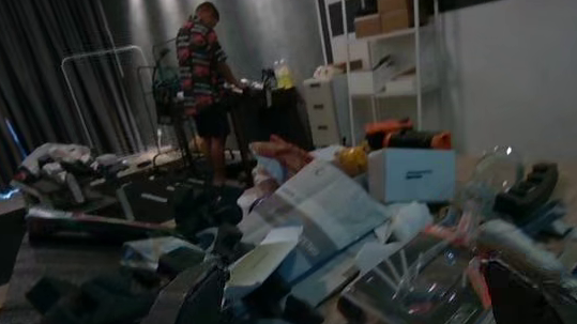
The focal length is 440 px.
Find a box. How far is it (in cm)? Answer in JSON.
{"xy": [404, 175], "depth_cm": 57.0}
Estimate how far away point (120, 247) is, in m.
0.480
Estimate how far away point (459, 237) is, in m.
0.425
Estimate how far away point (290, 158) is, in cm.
62.7
